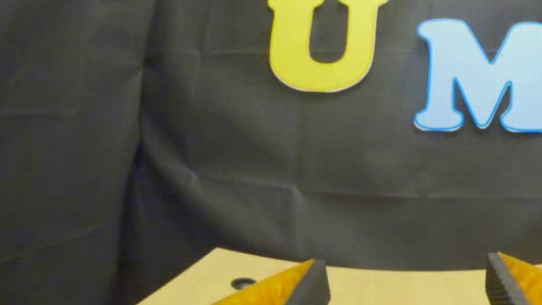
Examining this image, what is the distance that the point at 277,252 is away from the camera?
0.954 m

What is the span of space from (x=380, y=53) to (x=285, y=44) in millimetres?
260

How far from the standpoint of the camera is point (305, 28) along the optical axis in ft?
2.669

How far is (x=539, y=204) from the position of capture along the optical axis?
63.2cm

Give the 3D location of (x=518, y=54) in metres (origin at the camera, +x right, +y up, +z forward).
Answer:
(0.590, 0.274, 0.595)

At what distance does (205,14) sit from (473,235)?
3.502ft

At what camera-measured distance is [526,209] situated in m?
0.651

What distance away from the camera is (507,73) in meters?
0.616

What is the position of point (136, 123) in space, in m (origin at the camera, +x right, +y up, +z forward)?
(-0.493, 0.092, 1.092)

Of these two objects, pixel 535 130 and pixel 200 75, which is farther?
pixel 200 75

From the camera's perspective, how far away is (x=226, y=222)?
1.006 metres

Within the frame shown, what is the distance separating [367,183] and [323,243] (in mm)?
242

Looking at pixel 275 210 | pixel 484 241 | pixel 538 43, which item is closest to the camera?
pixel 538 43

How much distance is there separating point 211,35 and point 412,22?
58.8cm

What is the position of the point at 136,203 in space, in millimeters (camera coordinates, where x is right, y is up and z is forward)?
(-527, -219, 1146)

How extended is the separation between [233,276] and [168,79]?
68.9 centimetres

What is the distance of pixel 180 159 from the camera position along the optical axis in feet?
3.409

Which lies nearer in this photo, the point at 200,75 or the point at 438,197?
the point at 438,197

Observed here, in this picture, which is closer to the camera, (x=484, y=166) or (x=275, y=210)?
(x=484, y=166)

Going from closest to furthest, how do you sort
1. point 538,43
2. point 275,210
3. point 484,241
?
point 538,43, point 484,241, point 275,210

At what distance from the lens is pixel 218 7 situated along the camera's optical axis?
913 millimetres

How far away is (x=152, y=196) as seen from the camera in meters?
1.121

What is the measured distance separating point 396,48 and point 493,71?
0.258m
